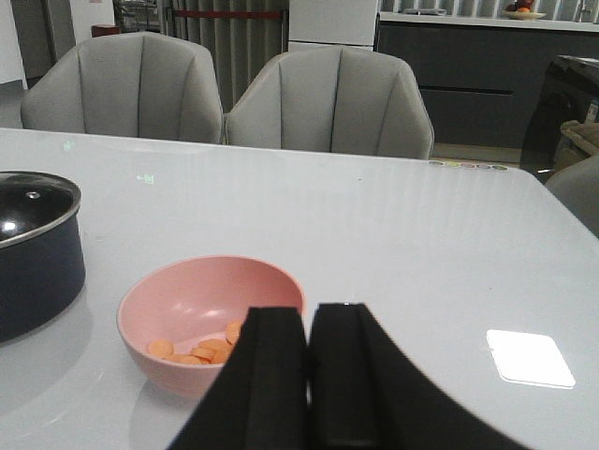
shallower of pixel x=15, y=329 and pixel x=210, y=404	Pixel x=210, y=404.
foreground pick, the pink bowl at pixel x=187, y=300 vs pixel x=460, y=172	The pink bowl at pixel x=187, y=300.
pixel x=227, y=292 z distance from camera	41 cm.
pixel x=372, y=73 distance to camera	108 cm.
camera range to pixel x=258, y=403	8 cm.
depth of pixel x=93, y=266	49 cm.
pixel x=372, y=73–the pink bowl at pixel x=187, y=300 distance	84 cm.
